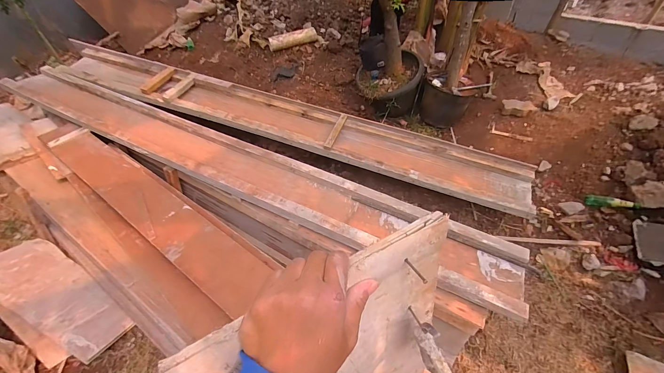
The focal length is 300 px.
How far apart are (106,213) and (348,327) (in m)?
1.46

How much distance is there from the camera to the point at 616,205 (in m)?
1.67

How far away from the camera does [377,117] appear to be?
7.915 ft

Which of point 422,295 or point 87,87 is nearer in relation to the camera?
point 422,295

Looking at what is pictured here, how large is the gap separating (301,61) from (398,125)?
3.251 ft

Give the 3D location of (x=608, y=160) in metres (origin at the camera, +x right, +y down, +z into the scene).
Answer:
(1.753, -0.165, 1.873)

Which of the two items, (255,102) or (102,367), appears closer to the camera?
(102,367)

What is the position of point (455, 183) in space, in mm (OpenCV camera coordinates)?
(665, -16, 1593)

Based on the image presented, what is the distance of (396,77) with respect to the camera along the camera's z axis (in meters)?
2.17

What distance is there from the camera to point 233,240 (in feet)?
3.85

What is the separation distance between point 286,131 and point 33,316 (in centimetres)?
152.8

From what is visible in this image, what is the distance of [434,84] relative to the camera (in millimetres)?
2190

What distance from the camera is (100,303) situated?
1.41 meters

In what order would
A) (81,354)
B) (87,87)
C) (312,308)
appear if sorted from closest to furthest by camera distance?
(312,308), (81,354), (87,87)

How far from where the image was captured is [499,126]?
216.1 cm

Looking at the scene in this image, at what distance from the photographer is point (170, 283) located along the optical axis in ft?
3.53

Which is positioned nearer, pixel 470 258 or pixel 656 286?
pixel 470 258

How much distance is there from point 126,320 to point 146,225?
1.683 ft

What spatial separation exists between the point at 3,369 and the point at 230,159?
1.16m

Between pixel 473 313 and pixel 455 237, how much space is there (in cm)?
29.7

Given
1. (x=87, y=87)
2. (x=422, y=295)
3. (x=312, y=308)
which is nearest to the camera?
(x=312, y=308)

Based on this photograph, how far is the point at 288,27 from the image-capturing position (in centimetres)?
259.9

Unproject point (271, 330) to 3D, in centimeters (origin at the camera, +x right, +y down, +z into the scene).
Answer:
(-4.9, 11.7, 24.0)
